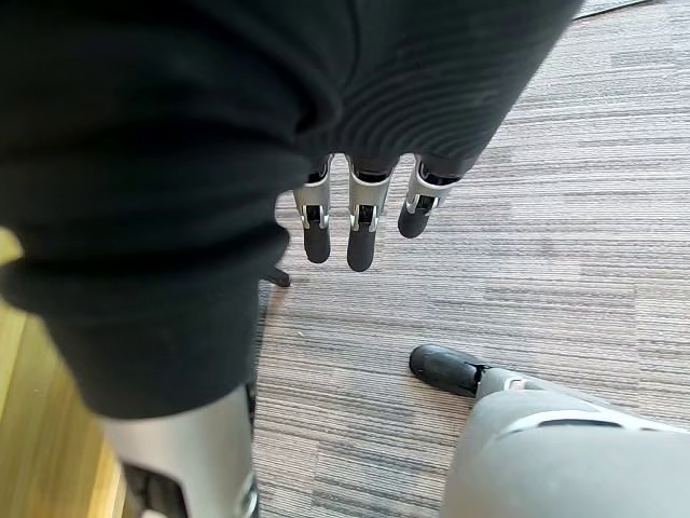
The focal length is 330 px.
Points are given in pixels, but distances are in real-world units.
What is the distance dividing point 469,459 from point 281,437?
0.492 meters

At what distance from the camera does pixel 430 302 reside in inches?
22.03

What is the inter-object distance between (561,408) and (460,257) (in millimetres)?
417

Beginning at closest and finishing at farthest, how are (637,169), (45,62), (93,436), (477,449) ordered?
(45,62) → (477,449) → (93,436) → (637,169)

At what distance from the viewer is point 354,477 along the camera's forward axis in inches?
21.05

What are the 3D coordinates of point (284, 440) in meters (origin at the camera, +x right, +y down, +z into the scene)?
(-0.095, 0.302, 0.584)

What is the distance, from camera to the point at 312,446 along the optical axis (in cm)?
56.7

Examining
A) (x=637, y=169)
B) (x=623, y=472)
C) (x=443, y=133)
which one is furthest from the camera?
(x=637, y=169)

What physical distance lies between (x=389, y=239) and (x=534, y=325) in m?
0.272

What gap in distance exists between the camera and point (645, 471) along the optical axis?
10.6 cm

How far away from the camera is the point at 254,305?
0.212ft

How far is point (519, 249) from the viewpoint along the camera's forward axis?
53.6 cm

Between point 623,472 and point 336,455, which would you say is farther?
point 336,455

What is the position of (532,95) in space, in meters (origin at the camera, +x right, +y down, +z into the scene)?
(0.350, -0.318, 0.586)

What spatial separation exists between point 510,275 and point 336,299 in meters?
0.298

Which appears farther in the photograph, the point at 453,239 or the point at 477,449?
the point at 453,239

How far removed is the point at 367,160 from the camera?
0.087 meters

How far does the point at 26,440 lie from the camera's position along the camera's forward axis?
292 mm

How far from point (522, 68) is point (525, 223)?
0.559 metres

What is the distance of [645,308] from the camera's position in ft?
1.531

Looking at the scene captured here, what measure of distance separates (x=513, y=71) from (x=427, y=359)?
51.1 cm

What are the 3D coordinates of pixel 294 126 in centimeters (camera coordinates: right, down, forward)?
(-0.7, -2.5, 5.6)

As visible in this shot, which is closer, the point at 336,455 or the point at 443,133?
the point at 443,133
